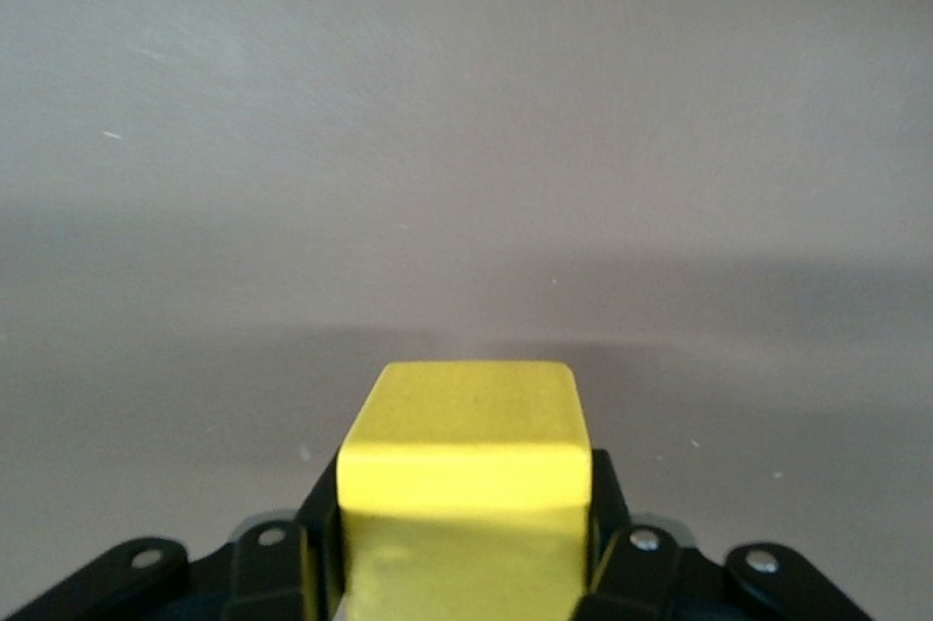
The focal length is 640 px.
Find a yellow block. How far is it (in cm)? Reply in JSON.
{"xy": [467, 462], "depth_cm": 12.6}
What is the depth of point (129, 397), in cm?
26.0
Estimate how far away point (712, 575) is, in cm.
11.1
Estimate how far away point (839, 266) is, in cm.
25.0
